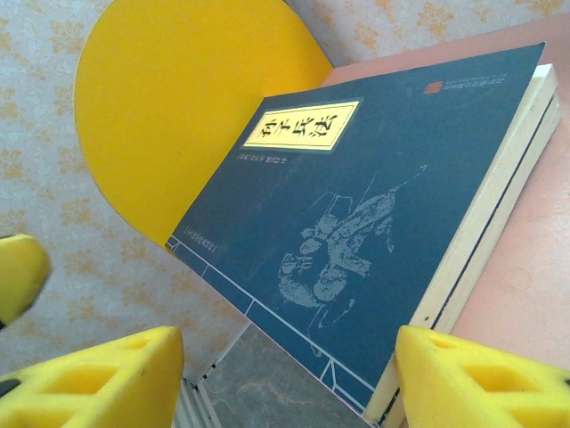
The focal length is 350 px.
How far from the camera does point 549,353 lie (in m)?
0.088

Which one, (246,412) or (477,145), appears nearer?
(477,145)

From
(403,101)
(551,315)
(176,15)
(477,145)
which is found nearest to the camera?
(551,315)

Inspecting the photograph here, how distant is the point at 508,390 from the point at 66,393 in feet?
0.279

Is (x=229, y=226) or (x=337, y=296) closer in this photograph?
(x=337, y=296)

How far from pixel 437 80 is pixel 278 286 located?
10.6 cm

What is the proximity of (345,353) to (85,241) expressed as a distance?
640 millimetres

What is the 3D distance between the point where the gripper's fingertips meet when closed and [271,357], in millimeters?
631

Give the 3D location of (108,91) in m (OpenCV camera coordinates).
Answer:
(-0.106, -0.070, 0.204)

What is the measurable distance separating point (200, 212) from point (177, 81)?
86 millimetres

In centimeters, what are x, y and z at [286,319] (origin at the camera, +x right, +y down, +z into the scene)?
(-0.1, 4.0, 12.9)

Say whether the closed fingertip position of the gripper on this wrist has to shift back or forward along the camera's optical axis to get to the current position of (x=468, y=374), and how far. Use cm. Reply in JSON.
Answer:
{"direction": "back", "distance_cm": 2.4}

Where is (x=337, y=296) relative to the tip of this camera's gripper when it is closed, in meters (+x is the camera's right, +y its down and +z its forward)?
(0.016, -0.006, 0.025)

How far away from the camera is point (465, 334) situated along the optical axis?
10.3cm

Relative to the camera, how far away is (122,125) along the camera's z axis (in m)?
0.211

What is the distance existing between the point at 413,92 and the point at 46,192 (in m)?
0.623

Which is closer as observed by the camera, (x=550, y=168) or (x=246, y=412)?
(x=550, y=168)

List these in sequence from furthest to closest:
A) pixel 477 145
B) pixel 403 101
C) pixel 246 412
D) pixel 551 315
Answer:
pixel 246 412
pixel 403 101
pixel 477 145
pixel 551 315

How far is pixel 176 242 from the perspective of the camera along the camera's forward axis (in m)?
0.227

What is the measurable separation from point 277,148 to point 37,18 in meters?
0.538

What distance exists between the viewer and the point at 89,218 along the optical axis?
2.015 ft

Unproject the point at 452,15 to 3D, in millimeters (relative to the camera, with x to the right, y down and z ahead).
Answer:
(226, -269, 475)

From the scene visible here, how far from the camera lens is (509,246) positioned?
0.111 meters

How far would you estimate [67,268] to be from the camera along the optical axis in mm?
616

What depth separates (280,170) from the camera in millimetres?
190

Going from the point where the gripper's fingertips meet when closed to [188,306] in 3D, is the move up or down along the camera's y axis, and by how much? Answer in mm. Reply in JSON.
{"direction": "down", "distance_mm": 172}

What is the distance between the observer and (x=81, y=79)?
0.643 feet
